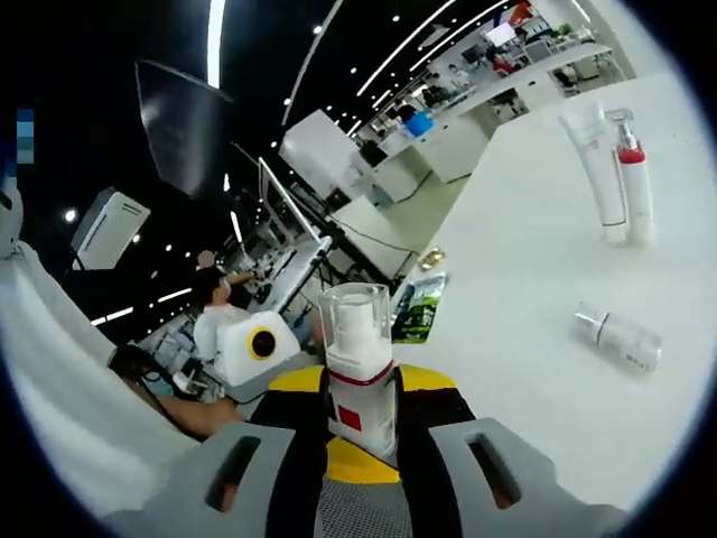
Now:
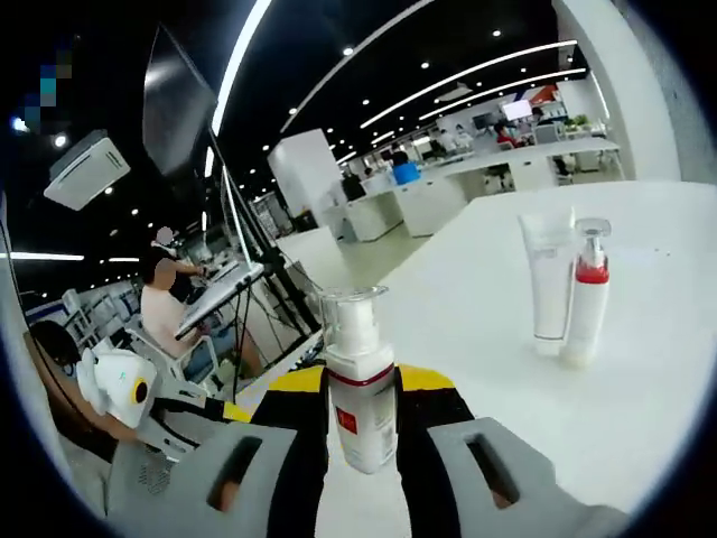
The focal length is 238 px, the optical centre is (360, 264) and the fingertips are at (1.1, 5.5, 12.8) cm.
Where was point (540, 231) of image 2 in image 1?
[582, 126]
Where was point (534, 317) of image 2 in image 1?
[598, 206]
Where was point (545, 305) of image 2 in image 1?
[603, 192]
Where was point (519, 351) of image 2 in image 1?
[591, 243]
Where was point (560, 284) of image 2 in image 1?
[609, 170]
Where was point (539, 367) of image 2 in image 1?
[611, 251]
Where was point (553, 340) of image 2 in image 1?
[618, 224]
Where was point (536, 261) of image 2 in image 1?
[585, 154]
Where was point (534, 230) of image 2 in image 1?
[577, 126]
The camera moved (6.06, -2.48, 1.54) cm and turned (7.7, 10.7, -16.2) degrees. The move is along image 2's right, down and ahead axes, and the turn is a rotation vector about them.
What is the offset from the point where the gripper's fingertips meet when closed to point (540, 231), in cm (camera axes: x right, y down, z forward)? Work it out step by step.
Match in image 1: (582, 126)
Lens distortion: too large to triangulate
Depth: about 16.9 cm
Right of the camera: about 16.4 cm
Down from the camera: about -3.0 cm
Offset = (right, down, depth) - fingertips = (16.4, -3.0, 16.9) - (1.1, 5.5, 12.8) = (15.3, -8.5, 4.1) cm
Between the fingers? no
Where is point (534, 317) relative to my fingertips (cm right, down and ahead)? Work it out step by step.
Match in image 1: (598, 206)
Lens distortion: too large to triangulate
Depth: about 21.0 cm
Right of the camera: about 19.7 cm
Down from the camera: about 6.0 cm
Offset = (right, down, depth) - fingertips = (19.7, 6.0, 21.0) - (1.1, 5.5, 12.8) = (18.6, 0.5, 8.2) cm
Between the fingers? no
